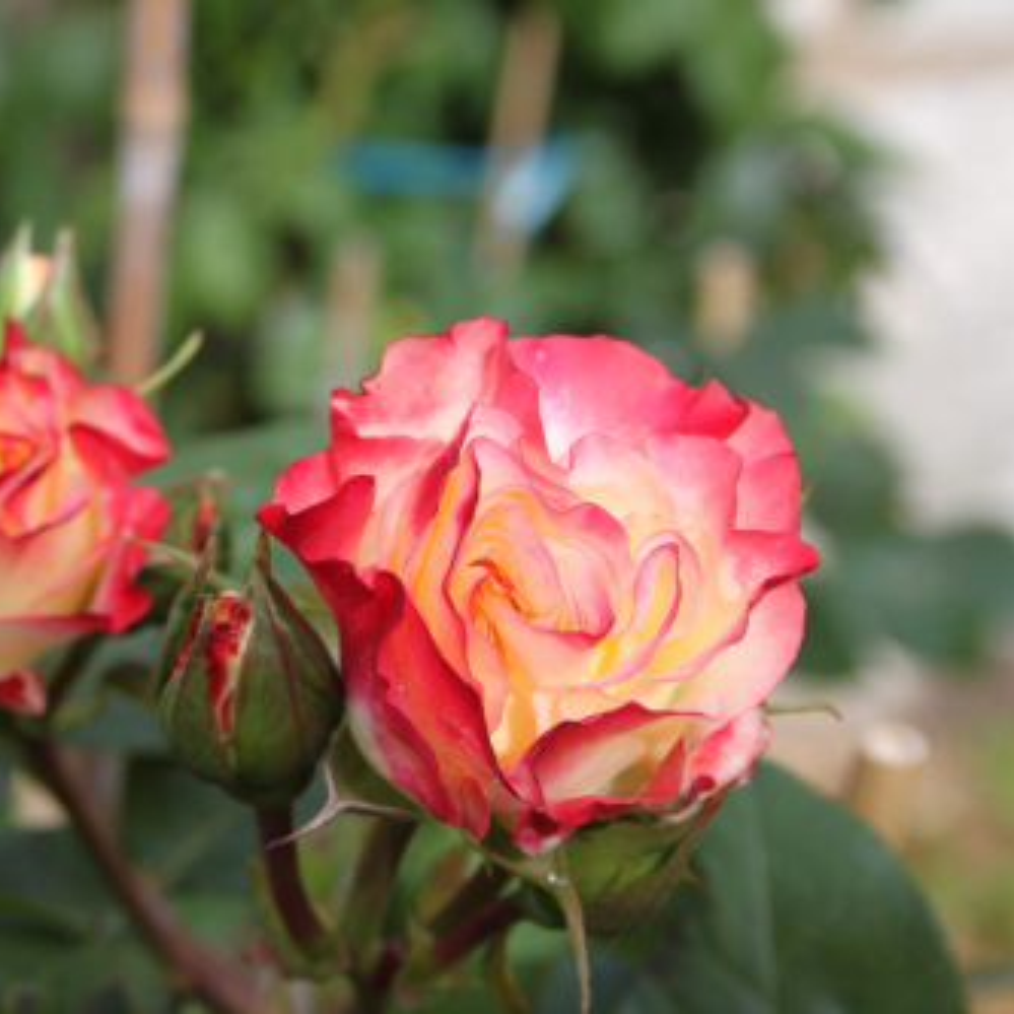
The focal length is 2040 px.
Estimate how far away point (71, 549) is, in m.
0.298
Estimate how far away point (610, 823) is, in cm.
26.0
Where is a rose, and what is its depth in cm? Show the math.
Location: (552, 577)
Edge pixels: (363, 388), (747, 771)
Size in pixels = sqrt((747 - 363)^2 + (771 - 388)^2) = 542 px
Real size ≈ 6.9 cm
Distance from the camera = focal length * real size / size in pixels = 2040 * 6.9 / 542 = 26.0 cm
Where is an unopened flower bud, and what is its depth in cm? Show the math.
Location: (248, 689)
Edge pixels: (205, 567), (269, 805)
Size in pixels = sqrt((269 - 205)^2 + (805 - 567)^2) = 246 px
Real size ≈ 3.2 cm
Distance from the camera = focal length * real size / size in pixels = 2040 * 3.2 / 246 = 26.5 cm
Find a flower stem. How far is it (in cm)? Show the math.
Location: (290, 881)
Edge pixels: (266, 808), (312, 954)
Size in pixels = sqrt((312 - 266)^2 + (954 - 808)^2) = 153 px
Real size ≈ 2.2 cm
Distance from the camera = focal length * real size / size in pixels = 2040 * 2.2 / 153 = 29.3 cm
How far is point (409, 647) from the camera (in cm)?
25.4
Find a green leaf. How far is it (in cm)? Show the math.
Location: (781, 924)
Edge pixels: (558, 966), (927, 905)
Size in pixels = sqrt((927 - 558)^2 + (966 - 905)^2) = 374 px
Real size ≈ 5.9 cm
Distance from the camera = focal length * real size / size in pixels = 2040 * 5.9 / 374 = 32.2 cm
